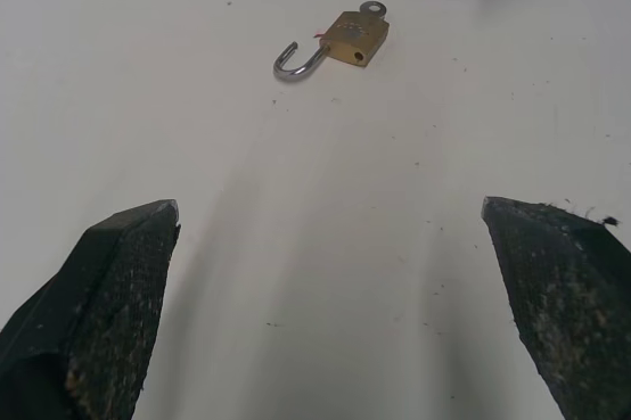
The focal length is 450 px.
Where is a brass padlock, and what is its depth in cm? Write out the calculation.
Location: (354, 38)
Endpoints: (284, 80), (385, 21)
Size in pixels = sqrt((385 - 284)^2 + (80 - 21)^2) = 117 px
True size: about 5.1 cm
Depth = focal length * true size / size in pixels = 450 * 5.1 / 117 = 19.6 cm
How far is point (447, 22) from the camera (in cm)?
19.4
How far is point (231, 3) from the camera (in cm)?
21.7
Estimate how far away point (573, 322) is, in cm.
7.1
